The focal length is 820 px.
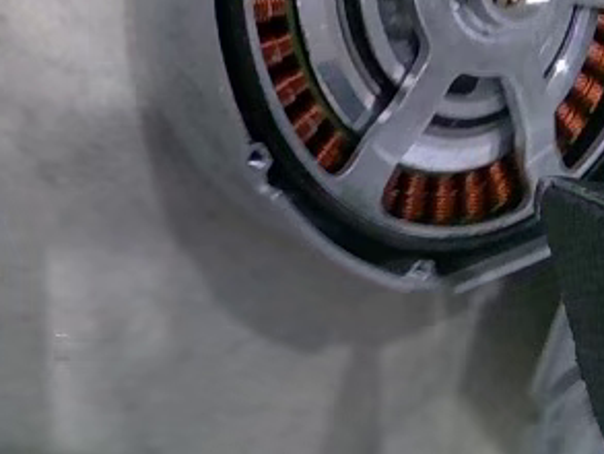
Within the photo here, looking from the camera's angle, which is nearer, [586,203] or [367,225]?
[586,203]

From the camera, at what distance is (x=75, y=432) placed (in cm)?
14.3

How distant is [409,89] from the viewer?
0.426 ft

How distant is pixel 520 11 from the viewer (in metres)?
0.134

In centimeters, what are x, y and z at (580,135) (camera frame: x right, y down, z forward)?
(4.9, -1.7, 15.3)

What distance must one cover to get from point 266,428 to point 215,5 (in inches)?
3.51

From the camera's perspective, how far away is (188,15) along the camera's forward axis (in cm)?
11.5

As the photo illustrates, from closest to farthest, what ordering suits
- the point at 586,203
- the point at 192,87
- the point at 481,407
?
the point at 586,203, the point at 192,87, the point at 481,407

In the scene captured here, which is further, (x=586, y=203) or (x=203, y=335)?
(x=203, y=335)

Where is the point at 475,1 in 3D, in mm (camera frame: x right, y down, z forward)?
(27, -35, 129)

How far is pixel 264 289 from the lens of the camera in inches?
6.16

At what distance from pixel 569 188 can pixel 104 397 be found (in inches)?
3.40

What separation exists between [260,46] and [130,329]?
0.058 metres

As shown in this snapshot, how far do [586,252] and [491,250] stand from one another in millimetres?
50

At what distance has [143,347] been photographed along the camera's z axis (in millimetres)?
147

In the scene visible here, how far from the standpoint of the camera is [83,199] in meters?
0.135

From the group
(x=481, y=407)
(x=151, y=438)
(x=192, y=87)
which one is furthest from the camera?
(x=481, y=407)

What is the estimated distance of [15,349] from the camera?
0.134 metres

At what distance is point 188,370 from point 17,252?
4.1 centimetres

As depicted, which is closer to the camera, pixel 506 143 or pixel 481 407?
pixel 506 143

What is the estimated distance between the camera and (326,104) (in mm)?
126

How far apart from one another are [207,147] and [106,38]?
0.026 metres

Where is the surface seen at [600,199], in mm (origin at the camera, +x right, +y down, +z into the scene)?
(33, -3, 97)
